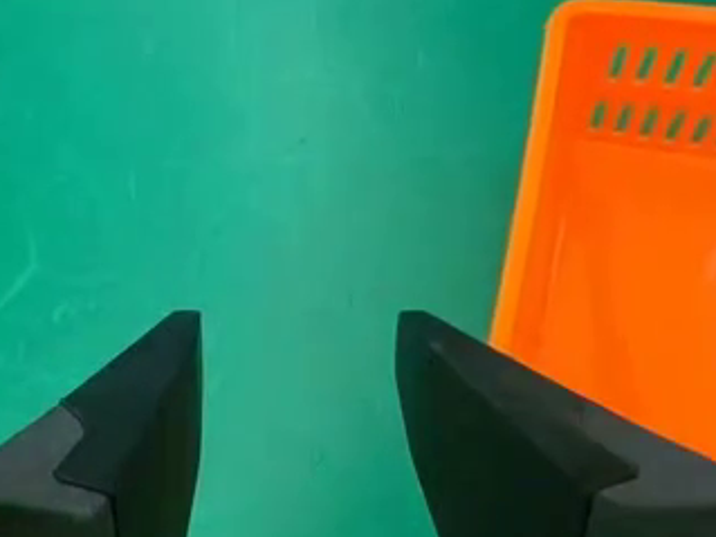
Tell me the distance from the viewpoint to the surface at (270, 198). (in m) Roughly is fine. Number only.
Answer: 0.25
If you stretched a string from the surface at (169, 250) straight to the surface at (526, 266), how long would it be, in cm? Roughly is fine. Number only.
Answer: 12
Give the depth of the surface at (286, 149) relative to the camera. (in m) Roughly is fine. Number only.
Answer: 0.25
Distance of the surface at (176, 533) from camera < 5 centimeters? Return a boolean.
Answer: False
